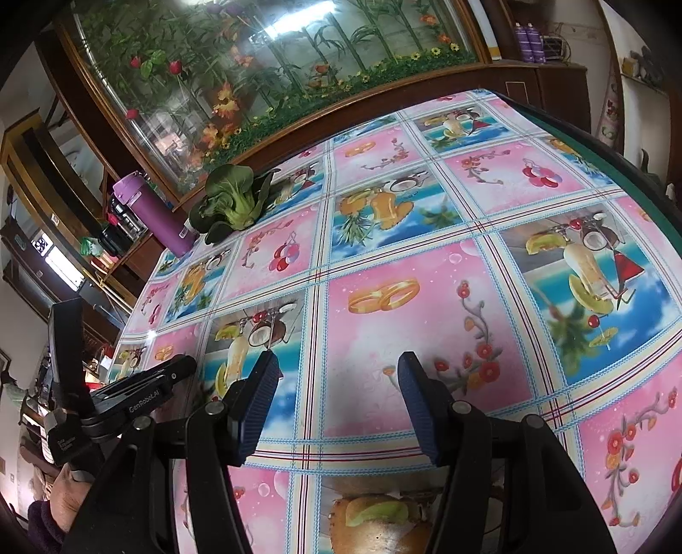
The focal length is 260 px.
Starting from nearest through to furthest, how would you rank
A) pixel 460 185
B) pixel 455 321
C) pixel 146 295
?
pixel 455 321, pixel 460 185, pixel 146 295

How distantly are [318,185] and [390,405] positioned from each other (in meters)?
0.32

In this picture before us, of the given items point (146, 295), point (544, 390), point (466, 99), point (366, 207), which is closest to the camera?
point (544, 390)

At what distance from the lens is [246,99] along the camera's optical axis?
0.94 meters

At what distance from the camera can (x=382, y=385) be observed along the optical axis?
147 mm

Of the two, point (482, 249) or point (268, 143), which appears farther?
point (268, 143)

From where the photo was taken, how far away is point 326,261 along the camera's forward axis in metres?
0.24

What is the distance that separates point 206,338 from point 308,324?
5.14 inches

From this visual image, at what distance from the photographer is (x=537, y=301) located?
5.08 inches

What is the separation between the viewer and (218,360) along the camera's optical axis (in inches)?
8.86

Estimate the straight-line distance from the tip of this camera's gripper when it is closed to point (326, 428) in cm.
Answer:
5.1

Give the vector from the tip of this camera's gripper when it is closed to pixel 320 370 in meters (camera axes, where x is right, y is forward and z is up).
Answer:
(-0.013, 0.043, -0.019)

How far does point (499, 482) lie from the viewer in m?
0.08

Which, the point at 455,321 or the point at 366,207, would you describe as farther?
the point at 366,207

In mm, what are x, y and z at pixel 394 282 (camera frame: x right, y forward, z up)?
(42, 192, 4)

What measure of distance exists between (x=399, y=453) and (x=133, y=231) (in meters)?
1.96

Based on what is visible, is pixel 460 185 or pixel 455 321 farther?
pixel 460 185

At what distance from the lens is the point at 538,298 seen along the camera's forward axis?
0.426 ft

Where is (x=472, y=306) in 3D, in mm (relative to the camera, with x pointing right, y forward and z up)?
(85, 151, -11)

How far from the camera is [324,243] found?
0.857 feet

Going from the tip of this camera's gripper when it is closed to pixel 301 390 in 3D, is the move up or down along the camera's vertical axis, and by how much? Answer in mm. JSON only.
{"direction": "down", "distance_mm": 33}

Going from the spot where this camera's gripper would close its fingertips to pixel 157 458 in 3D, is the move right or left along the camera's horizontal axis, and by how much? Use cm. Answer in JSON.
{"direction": "left", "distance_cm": 5.6}

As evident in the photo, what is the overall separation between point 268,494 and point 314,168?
43.5cm

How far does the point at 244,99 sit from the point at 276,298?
1193 mm

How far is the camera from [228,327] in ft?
0.81

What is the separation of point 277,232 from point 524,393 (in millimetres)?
312

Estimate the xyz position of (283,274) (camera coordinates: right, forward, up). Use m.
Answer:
(-0.055, 0.260, 0.014)
